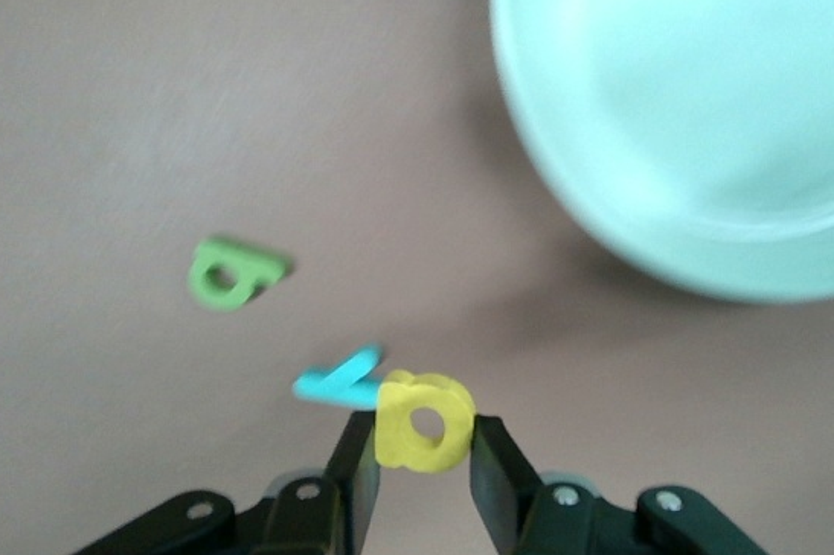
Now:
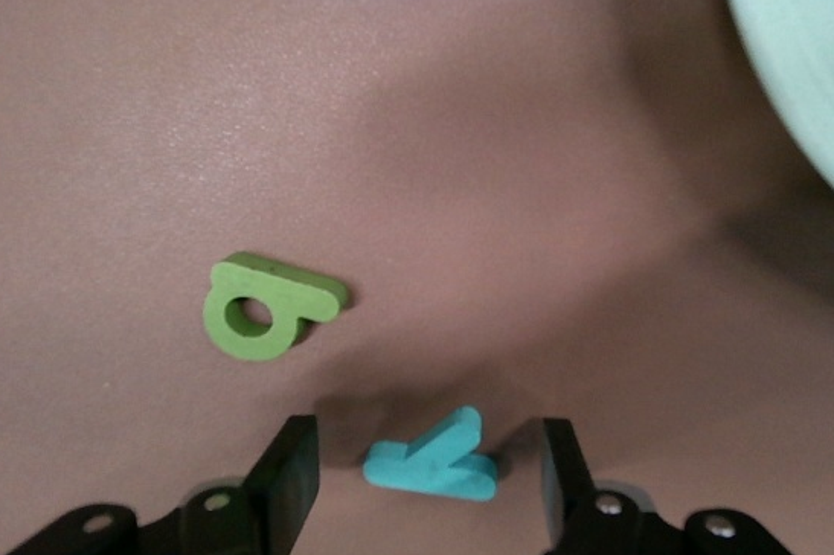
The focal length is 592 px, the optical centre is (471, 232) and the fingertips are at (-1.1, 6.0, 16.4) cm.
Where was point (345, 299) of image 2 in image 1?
[285, 268]
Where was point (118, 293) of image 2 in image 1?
[129, 262]
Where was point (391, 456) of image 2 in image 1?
[312, 378]
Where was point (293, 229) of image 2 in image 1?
[253, 219]
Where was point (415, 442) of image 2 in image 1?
[329, 368]
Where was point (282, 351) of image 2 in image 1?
[241, 304]
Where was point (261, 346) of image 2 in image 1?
[226, 301]
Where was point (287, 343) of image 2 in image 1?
[244, 299]
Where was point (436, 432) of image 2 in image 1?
[343, 361]
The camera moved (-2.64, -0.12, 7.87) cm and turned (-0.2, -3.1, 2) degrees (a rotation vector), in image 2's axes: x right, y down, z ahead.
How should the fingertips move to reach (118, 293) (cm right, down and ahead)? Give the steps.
In image 1: (129, 262)
Lens distortion: small
Without the rotation = (129, 262) rotated by (0.2, 3.1, -2) degrees = (172, 270)
Shift in x = 172 - 118 = 54 px
Pixels from centre = 172 - 471 = -299 px
Depth = (focal length * move right - pixels from centre * move ahead) / shift = (592 * (-2.64) - (-299) * 7.87) / 54 = (-1562.88 - (-2353.13)) / 54 = 790.25 / 54 = 14.6 cm
Right of the camera = (x - centre x) * depth / focal length = (118 - 471) * 14.6 / 592 = -8.7 cm
Down from the camera = (y - centre y) * depth / focal length = (293 - 232) * 14.6 / 592 = 1.5 cm
From the fingertips = (right, down, depth) - fingertips = (-8.7, 1.5, 14.6) - (-1.1, 6.0, 16.4) = (-7.6, -4.5, -1.8) cm
Is that point where the fingertips would close? no
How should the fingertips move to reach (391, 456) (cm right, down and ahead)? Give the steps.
In image 1: (312, 378)
Lens distortion: small
Without the rotation = (312, 378) rotated by (0.2, 3.1, -2) degrees = (351, 379)
Shift in y = 379 - 456 = -77 px
Pixels from centre = 379 - 232 = 147 px
Depth = (focal length * move down - pixels from centre * move ahead) / shift = (592 * (-0.12) - 147 * 7.87) / (-77) = (-71.04 - 1156.89) / (-77) = -1227.93 / (-77) = 15.9 cm
Right of the camera = (x - centre x) * depth / focal length = (391 - 471) * 15.9 / 592 = -2.1 cm
Down from the camera = (y - centre y) * depth / focal length = (456 - 232) * 15.9 / 592 = 6.0 cm
From the fingertips = (right, down, depth) - fingertips = (-2.1, 6.0, 15.9) - (-1.1, 6.0, 16.4) = (-1.0, 0.0, -0.5) cm
Is that point where the fingertips would close? yes
